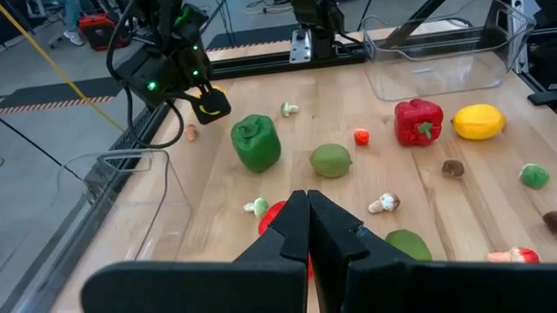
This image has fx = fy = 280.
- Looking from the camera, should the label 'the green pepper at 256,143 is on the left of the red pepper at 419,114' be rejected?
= no
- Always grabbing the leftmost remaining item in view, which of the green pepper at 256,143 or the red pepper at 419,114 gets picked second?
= the red pepper
